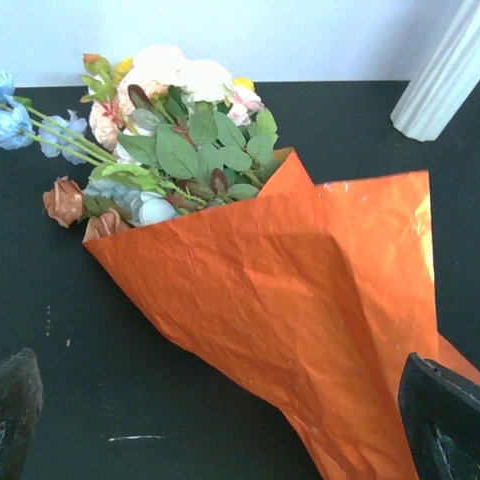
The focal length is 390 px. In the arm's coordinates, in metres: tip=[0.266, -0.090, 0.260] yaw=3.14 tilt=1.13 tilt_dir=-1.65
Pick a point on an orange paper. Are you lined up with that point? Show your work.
Orange paper: pixel (321, 354)
Spot straight below the gripper: below the picture
Gap right in the picture ≈ 0.057 m
Gap up in the picture ≈ 0.038 m
Picture right, in the arm's axes = (cos(yaw), sin(yaw)) = (cos(3.14), sin(3.14)) = (-1.000, 0.002)
Picture up, in the arm's axes = (-sin(yaw), cos(yaw)) = (-0.002, -1.000)
Move = gap right × picture right + gap up × picture up = 0.057 × (-1.000, 0.002) + 0.038 × (-0.002, -1.000) = (-0.057, -0.038) m
Goal = tip + move = (0.266, -0.090) + (-0.057, -0.038) = (0.209, -0.128) m
Length of the move = √((-0.057)² + (-0.038)²) = 0.069 m
Lined up (within 0.02 m)? 0.069 ≥ 0.02, so no
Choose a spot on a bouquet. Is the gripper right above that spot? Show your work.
Bouquet: pixel (334, 307)
Spot straight below the gripper: below the picture
Gap right in the picture ≈ 0.055 m
Gap up in the picture ≈ 0.049 m
Picture right, in the arm's axes = (cos(yaw), sin(yaw)) = (cos(3.14), sin(3.14)) = (-1.000, 0.002)
Picture up, in the arm's axes = (-sin(yaw), cos(yaw)) = (-0.002, -1.000)
Move = gap right × picture right + gap up × picture up = 0.055 × (-1.000, 0.002) + 0.049 × (-0.002, -1.000) = (-0.055, -0.049) m
Goal = tip + move = (0.266, -0.090) + (-0.055, -0.049) = (0.211, -0.139) m
Length of the move = √((-0.055)² + (-0.049)²) = 0.074 m
Lined up (within 0.02 m)? 0.074 ≥ 0.02, so no
